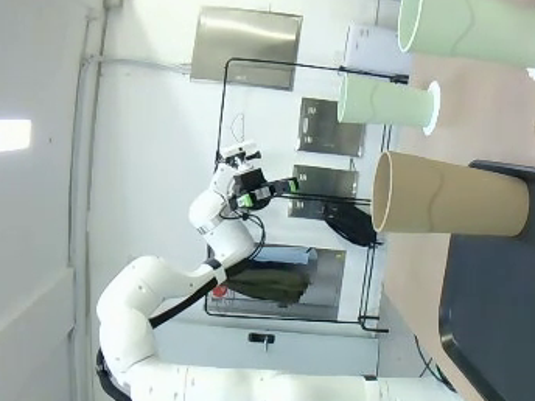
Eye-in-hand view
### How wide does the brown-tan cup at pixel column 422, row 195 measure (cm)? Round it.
roughly 7 centimeters

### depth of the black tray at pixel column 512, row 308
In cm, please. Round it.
60 centimeters, roughly.

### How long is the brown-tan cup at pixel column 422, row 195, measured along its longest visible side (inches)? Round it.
I'd put the brown-tan cup at pixel column 422, row 195 at 7 inches.

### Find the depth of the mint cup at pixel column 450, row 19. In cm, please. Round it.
Maybe 48 centimeters.

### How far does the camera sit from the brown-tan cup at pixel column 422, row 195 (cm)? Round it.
Approximately 55 centimeters.

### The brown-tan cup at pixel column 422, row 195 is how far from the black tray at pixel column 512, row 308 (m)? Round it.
~0.17 meters

